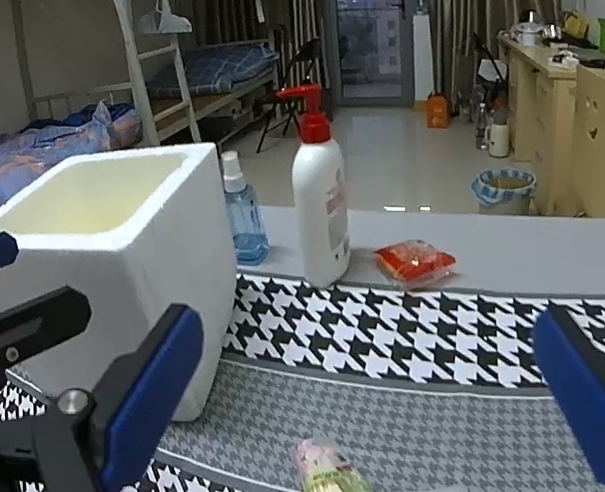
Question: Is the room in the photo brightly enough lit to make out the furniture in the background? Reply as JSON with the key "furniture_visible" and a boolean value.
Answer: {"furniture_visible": true}

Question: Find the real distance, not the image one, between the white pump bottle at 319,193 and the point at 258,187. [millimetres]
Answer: 2206 mm.

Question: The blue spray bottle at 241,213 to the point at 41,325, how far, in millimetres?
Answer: 354 mm.

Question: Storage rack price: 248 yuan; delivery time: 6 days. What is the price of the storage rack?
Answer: 248 yuan

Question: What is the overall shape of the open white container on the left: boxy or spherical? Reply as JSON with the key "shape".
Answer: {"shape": "boxy"}

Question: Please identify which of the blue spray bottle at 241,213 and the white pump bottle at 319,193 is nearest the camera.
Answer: The white pump bottle.

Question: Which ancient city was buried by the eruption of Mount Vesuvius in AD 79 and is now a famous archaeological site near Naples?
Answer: Pompeii

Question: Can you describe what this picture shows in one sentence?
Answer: A gripper with blue pads reaches over a table holding a white foam box, two bottles and small packets, with a room containing a bunk bed and desk behind it.

